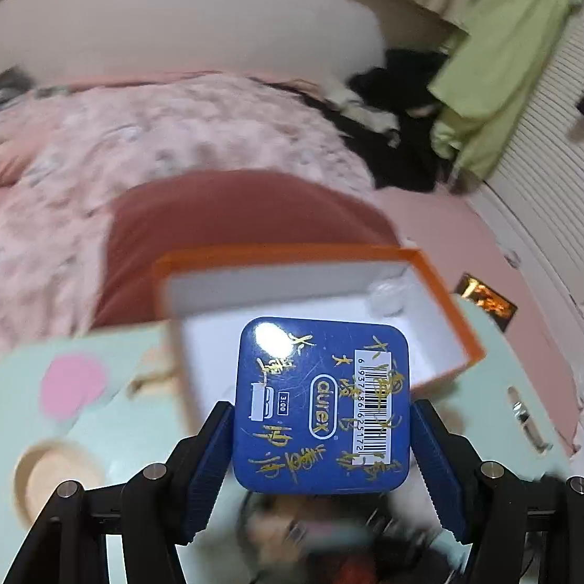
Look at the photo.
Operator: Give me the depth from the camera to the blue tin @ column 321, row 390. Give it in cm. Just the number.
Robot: 9.4
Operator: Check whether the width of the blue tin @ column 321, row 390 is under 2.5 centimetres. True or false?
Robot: false
